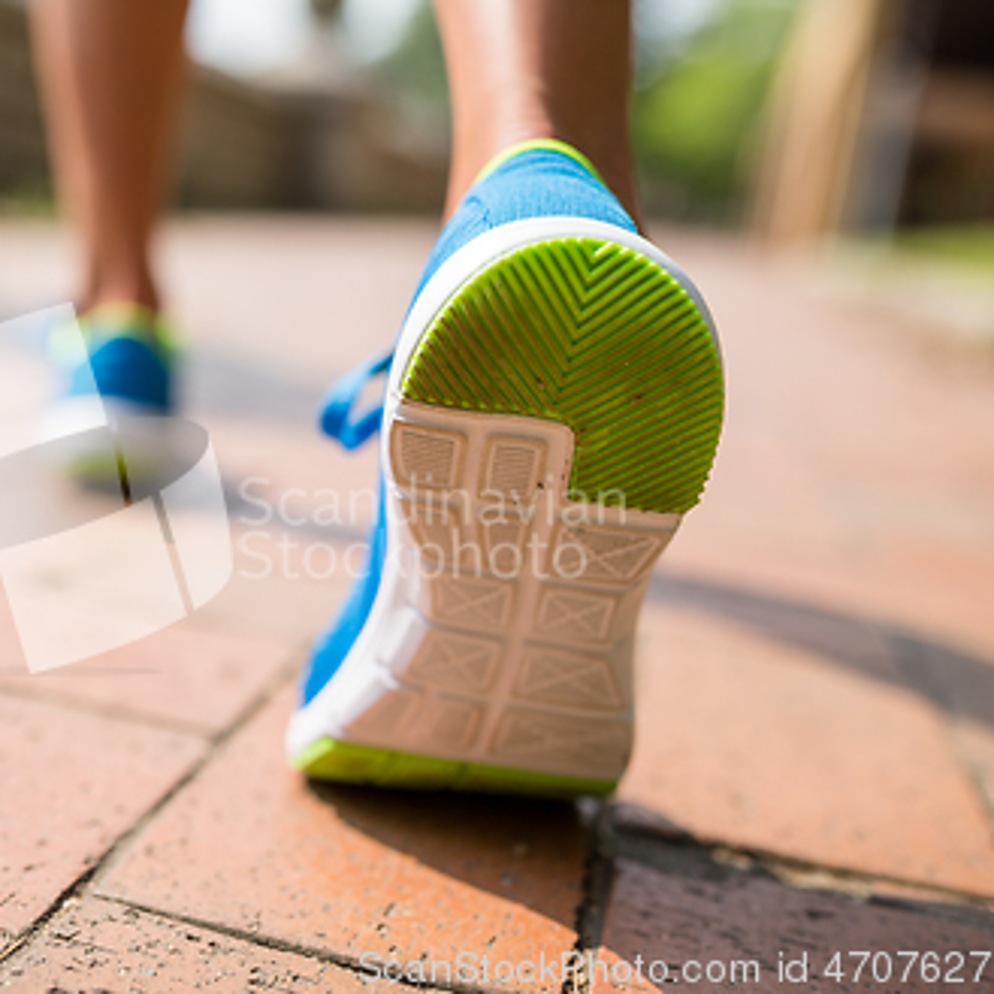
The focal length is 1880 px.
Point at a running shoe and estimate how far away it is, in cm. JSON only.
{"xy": [518, 493], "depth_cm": 54.5}
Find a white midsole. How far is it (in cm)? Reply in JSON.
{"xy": [403, 593], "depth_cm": 57.8}
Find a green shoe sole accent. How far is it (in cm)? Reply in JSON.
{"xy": [587, 367], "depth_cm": 52.6}
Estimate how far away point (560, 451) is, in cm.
53.8
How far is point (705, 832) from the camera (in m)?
0.622
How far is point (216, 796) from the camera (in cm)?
61.2
